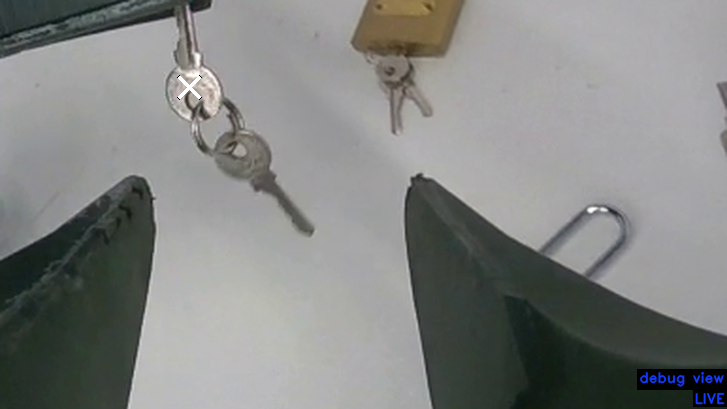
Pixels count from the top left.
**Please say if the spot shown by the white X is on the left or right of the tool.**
Left.

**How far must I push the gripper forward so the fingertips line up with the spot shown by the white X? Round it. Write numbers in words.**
Three centimetres.

